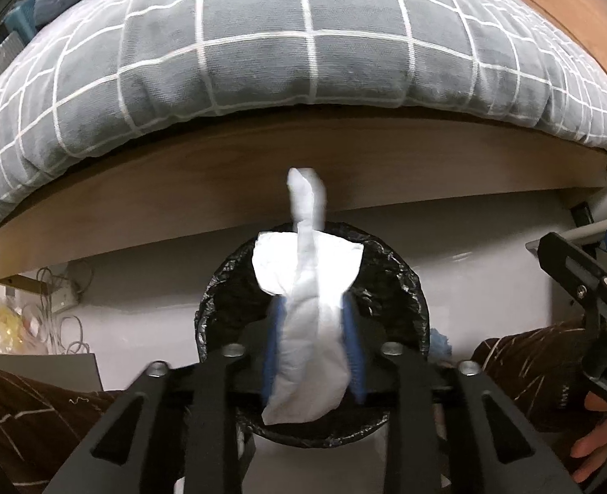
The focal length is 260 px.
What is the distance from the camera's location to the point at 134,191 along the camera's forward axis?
18.5 centimetres

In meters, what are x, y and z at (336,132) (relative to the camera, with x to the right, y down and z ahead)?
(0.023, -0.082, 0.169)

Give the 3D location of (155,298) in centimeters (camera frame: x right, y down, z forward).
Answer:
(-35.4, 12.4, 52.8)

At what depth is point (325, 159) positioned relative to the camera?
0.201 m

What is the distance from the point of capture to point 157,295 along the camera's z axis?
530 millimetres

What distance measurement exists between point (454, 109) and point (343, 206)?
0.187 meters

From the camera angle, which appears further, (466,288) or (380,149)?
(466,288)

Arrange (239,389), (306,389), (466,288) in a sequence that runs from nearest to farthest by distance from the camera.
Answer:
(239,389), (306,389), (466,288)

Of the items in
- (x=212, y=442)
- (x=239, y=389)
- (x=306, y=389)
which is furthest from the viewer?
(x=306, y=389)

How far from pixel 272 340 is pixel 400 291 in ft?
0.810

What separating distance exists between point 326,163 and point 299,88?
10.8cm

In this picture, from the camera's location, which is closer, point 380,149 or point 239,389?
point 239,389

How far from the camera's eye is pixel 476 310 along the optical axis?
0.521 metres

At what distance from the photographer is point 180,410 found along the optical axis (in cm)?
6.5

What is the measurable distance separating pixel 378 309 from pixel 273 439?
9.25 inches

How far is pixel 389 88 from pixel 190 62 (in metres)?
0.096

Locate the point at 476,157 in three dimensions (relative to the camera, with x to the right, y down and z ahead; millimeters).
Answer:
(187, -97, 218)

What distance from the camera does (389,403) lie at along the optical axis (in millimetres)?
64

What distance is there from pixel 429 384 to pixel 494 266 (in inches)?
27.12

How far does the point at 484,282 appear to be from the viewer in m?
0.541

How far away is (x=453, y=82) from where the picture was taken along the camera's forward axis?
0.102 metres

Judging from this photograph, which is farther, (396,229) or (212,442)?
(396,229)

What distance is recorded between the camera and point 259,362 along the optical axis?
0.251ft
